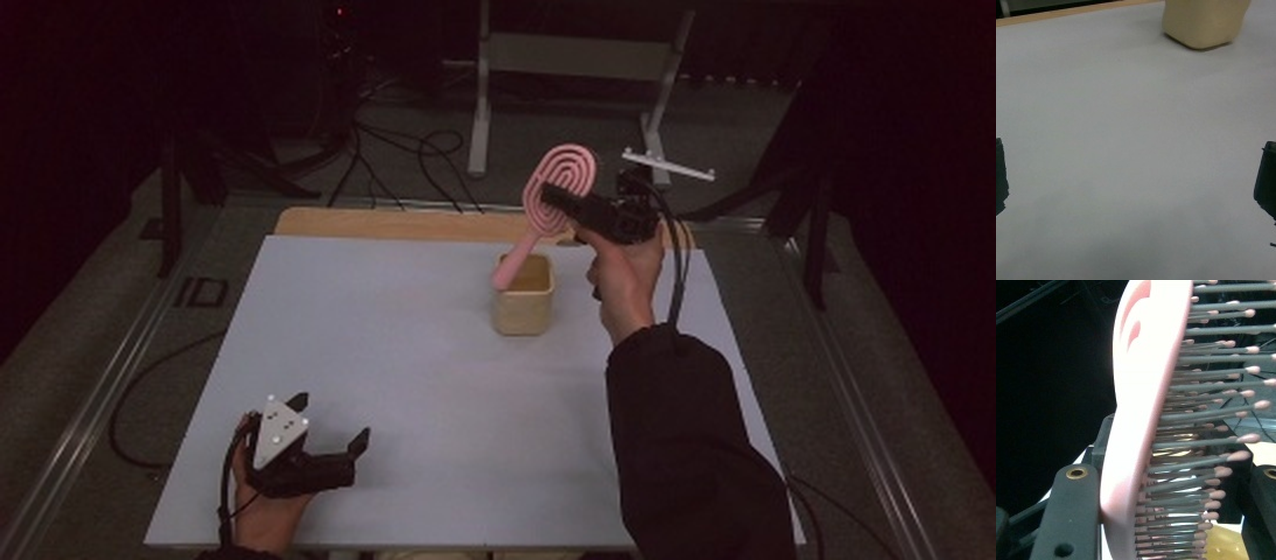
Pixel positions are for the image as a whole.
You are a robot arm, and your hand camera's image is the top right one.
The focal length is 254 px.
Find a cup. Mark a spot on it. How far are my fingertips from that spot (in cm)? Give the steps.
Where the fingertips would meet: at (1128, 157), depth ≈ 11.4 cm
Cup: at (1207, 22), depth ≈ 29.2 cm
Forward = object depth - fingertip depth = 29.2 - 11.4 = 17.8 cm
Right of the fingertips ≈ 10.7 cm
Down from the fingertips ≈ -14.4 cm
Straight-line distance = sqrt(forward^2 + right^2 + down^2) = sqrt(17.8^2 + 10.7^2 + (-14.4)^2) = 25.3 cm
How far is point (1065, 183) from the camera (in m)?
0.174
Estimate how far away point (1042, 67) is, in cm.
28.9
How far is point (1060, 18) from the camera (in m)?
0.405
